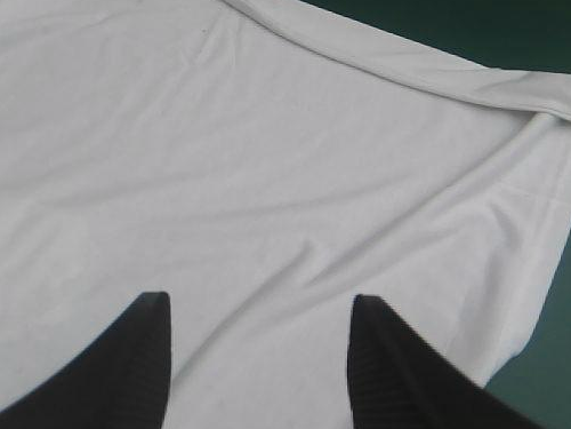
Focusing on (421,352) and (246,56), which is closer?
(421,352)

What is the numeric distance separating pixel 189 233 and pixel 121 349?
0.35 metres

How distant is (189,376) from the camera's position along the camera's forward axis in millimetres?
386

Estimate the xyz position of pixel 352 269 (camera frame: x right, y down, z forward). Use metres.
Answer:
(0.048, 0.040, 0.417)

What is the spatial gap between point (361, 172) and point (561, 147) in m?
0.16

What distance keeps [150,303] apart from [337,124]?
385 mm

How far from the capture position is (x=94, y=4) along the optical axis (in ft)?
1.81

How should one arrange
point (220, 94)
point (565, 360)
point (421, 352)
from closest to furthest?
point (421, 352)
point (565, 360)
point (220, 94)

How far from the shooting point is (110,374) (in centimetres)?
8.5

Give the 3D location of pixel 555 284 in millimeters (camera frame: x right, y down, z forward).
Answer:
(187, 48, 409)

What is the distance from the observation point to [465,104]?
1.581 ft

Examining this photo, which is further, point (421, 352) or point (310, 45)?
point (310, 45)

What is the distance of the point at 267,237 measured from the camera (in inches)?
16.96

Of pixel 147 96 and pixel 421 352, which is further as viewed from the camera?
pixel 147 96

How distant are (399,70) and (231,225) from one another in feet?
0.68

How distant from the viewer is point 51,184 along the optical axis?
46.1 cm

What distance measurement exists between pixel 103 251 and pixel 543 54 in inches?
16.07

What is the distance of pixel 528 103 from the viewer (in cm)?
47.5

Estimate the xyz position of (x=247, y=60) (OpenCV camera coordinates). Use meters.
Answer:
(-0.035, -0.142, 0.512)

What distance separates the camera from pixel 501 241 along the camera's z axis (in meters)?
0.42

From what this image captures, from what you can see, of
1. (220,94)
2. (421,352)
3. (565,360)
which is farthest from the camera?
(220,94)

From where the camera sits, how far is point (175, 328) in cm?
40.2

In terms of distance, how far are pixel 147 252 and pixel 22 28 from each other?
0.940ft
